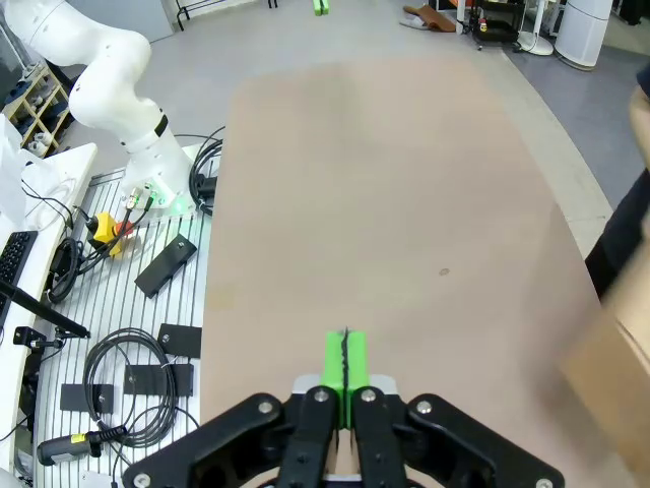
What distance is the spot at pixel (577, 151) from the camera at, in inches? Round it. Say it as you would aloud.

Sixty-seven inches

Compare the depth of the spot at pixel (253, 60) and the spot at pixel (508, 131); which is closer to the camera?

The spot at pixel (508, 131)

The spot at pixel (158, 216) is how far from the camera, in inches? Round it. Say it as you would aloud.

Thirty-two inches

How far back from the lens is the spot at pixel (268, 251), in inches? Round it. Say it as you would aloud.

Twenty-two inches

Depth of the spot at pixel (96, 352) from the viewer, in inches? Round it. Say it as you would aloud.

Twenty-four inches

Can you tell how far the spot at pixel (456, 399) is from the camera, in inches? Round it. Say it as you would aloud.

Sixteen inches

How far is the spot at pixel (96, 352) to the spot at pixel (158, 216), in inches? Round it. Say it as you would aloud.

Fourteen inches

